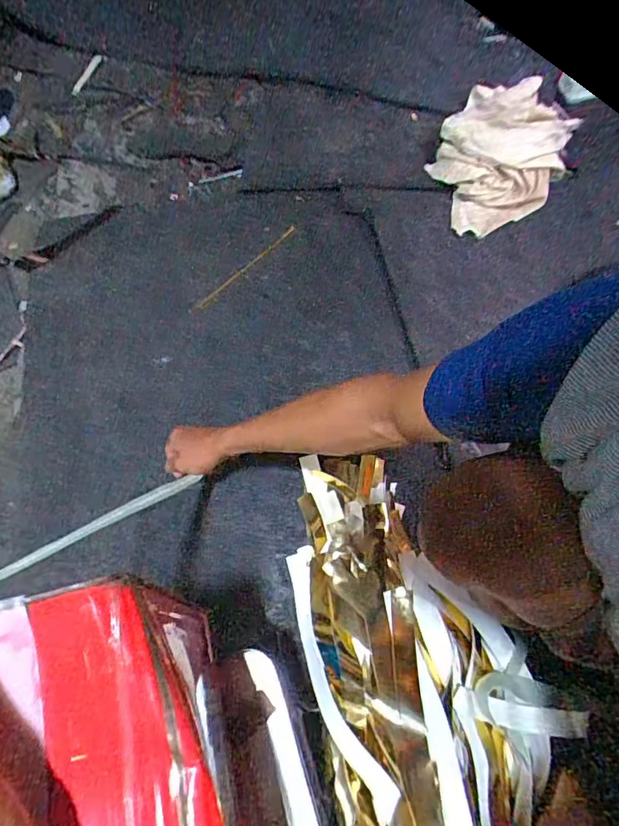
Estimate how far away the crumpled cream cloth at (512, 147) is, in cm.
91.4
